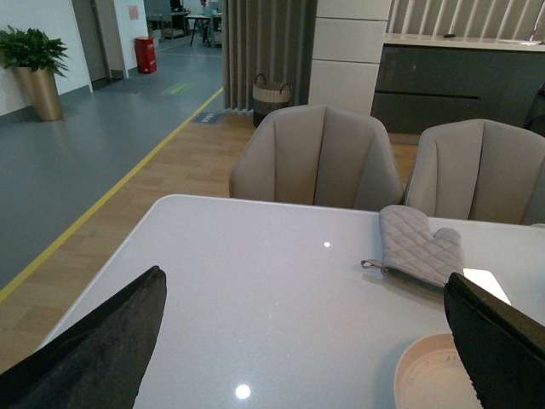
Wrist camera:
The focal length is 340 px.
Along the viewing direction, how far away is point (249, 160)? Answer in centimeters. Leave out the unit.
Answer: 91.6
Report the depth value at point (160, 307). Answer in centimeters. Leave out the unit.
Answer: 9.7
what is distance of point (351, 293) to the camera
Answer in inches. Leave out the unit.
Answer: 22.8
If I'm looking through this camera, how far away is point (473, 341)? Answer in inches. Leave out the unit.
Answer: 3.4
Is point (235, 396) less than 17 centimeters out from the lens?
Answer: No.
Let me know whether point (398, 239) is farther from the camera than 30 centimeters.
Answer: Yes.
